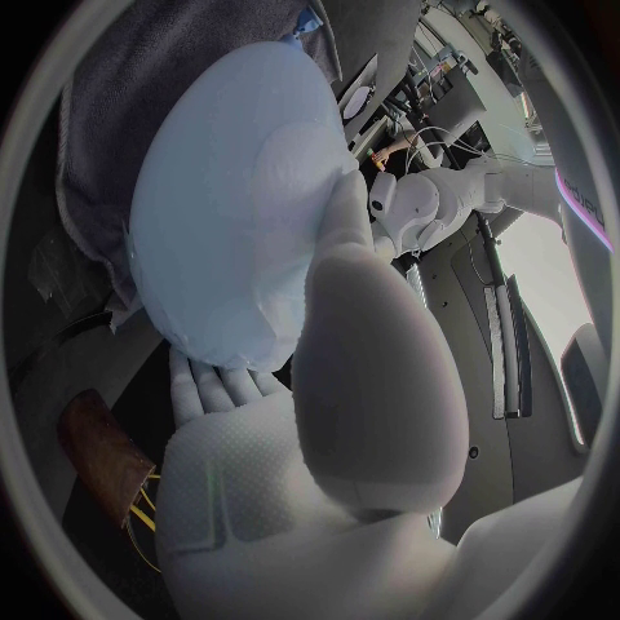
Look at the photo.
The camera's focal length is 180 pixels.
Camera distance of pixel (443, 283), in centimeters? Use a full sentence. Seen from the camera, pixel (443, 283) lies at a depth of 184.9 cm.
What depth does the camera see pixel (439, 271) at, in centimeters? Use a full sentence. From the viewpoint of this photo, pixel (439, 271) is 199.8 cm away.
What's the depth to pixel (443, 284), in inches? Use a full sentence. Pixel (443, 284) sits 72.4 in from the camera.
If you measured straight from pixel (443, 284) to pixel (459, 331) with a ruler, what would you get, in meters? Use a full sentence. The segment joining pixel (443, 284) and pixel (459, 331) has a length of 0.678 m.
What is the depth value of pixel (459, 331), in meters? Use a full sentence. Pixel (459, 331) is at a depth of 1.371 m.
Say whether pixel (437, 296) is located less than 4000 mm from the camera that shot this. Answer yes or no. yes
